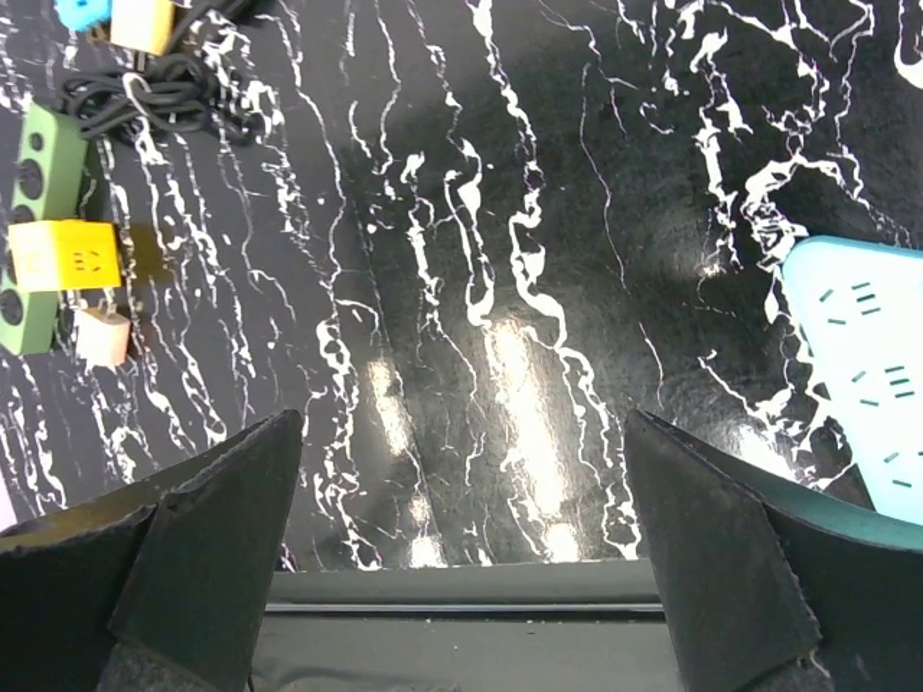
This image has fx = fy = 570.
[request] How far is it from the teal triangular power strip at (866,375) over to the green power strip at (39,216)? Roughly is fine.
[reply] Straight line: 0.65 m.
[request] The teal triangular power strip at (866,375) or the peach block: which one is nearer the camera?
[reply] The teal triangular power strip is the nearer one.
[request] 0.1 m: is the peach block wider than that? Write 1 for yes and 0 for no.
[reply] 0
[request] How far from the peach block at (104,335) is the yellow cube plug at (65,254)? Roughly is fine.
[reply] They're about 0.08 m apart.
